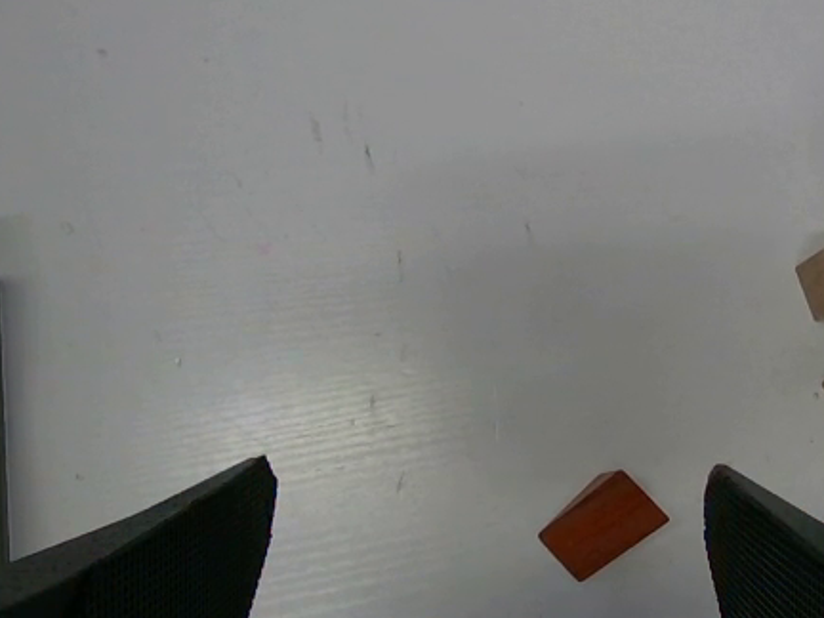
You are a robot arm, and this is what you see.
Q1. Which direction, left or right, would you tug the reddish-brown wedge to get it nearer the middle of the image?
A1. Left

Q2. To push the reddish-brown wedge off the farther of the photo's left and right edges, which side of it do I poke, left or right?
A2. Right

